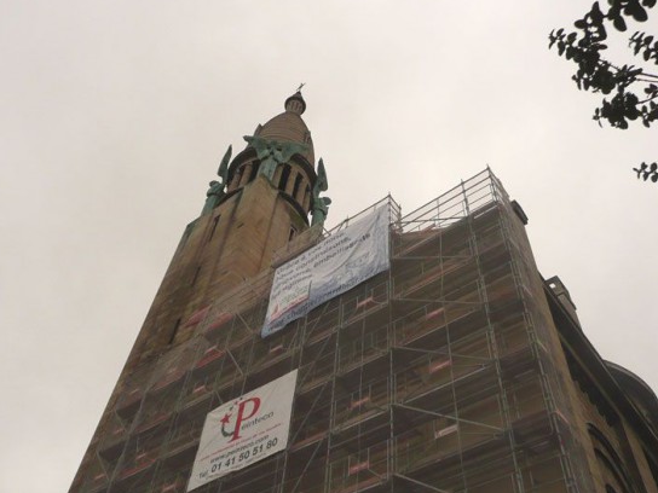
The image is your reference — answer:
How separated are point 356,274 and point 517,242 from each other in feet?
16.7

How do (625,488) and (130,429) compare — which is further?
(130,429)

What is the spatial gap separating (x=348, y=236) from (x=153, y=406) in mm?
9103

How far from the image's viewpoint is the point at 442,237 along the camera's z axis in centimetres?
2080

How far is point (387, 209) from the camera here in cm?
2338

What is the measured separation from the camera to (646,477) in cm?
2004

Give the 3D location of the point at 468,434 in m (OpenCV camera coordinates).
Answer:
(2.89, 3.89, 15.15)

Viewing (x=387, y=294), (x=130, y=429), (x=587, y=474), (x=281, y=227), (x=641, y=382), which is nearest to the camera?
(x=587, y=474)

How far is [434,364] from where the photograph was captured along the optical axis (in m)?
17.4

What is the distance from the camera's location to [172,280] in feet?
120

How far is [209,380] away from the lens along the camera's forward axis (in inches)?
943

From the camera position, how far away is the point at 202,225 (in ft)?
134

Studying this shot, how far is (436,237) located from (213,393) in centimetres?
806

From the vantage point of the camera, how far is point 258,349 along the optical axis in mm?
23285

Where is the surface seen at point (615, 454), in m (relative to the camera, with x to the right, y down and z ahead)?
(7.61, 5.55, 19.48)

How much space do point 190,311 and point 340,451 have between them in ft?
56.2

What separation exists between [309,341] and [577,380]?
7.53 meters

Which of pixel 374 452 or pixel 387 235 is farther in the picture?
pixel 387 235

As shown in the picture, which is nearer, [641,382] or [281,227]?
[641,382]

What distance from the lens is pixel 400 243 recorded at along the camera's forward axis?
22.4m

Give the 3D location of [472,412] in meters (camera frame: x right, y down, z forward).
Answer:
(3.08, 3.57, 15.74)

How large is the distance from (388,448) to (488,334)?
3.43 metres

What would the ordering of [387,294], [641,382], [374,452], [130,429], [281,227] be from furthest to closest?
[281,227]
[641,382]
[130,429]
[387,294]
[374,452]
